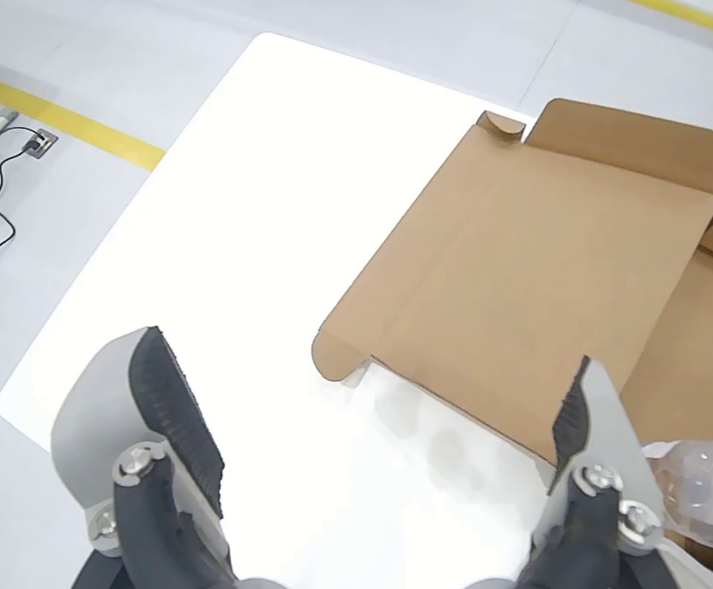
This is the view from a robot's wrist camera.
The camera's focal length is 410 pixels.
Estimate depth: the surface at x=394, y=39. Tell me briefly. Its depth is about 1.74 m.
Tell me how far into the scene the surface at x=350, y=386 sits, measured from the camera. Tell me briefly. It's about 0.41 m away.
Camera-to-surface at x=572, y=567 range? Tell me briefly. Close to 0.06 m.
For this image, determine the depth of the surface at x=528, y=41. Tell me briefly. It's about 1.65 m away.
How far back is the surface at x=99, y=192 relative to the surface at x=178, y=585, as seen by the camera? Tell me briefly. The surface at x=99, y=192 is 1.53 m farther back.
